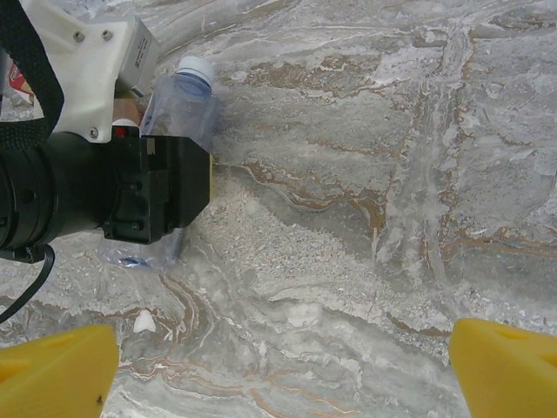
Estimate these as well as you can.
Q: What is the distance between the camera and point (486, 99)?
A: 0.236 meters
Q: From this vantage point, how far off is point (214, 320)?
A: 0.253 meters
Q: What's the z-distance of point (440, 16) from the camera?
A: 0.270 meters
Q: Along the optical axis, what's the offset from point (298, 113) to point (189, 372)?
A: -0.040 meters
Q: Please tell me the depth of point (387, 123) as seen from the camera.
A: 0.256 meters
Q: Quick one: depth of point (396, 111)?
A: 0.257 meters
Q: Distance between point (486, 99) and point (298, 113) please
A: 0.139 meters
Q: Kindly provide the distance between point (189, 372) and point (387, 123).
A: 0.236 meters
